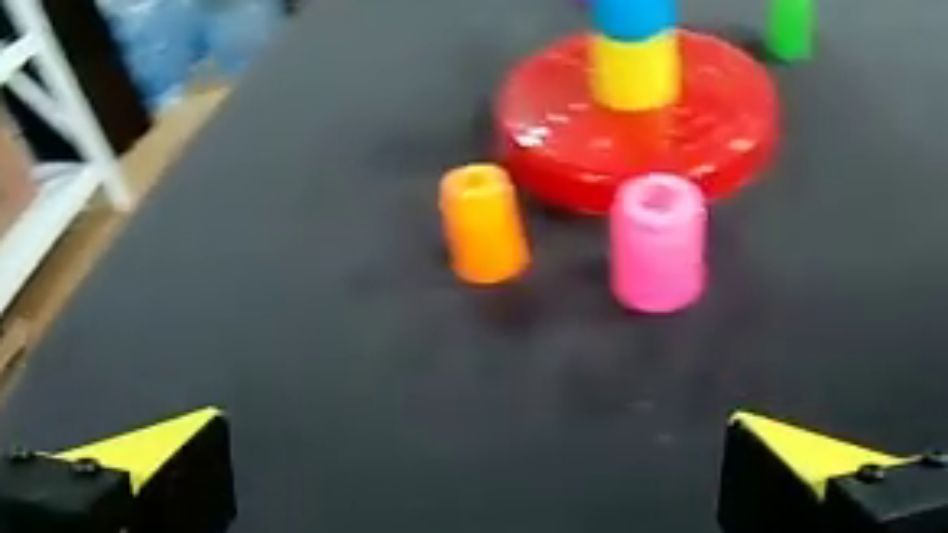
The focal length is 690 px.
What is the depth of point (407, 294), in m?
0.346
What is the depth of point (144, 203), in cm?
45.3
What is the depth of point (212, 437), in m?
0.108
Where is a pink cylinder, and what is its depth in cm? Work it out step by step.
Location: (660, 209)
Opposite edges: (659, 173), (659, 313)
Apparent size = 313 - 173 = 140 px
Physical size: about 6.4 cm
Distance from the camera = focal length * physical size / apparent size = 690 * 6.4 / 140 = 31.5 cm
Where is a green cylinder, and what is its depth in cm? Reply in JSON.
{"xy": [790, 21], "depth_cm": 43.0}
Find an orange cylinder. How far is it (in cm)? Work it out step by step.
Location: (482, 209)
Opposite edges: (469, 165), (495, 279)
Apparent size = sqrt((495 - 469)^2 + (279 - 165)^2) = 117 px
Physical size: about 5.9 cm
Distance from the camera = focal length * physical size / apparent size = 690 * 5.9 / 117 = 34.8 cm
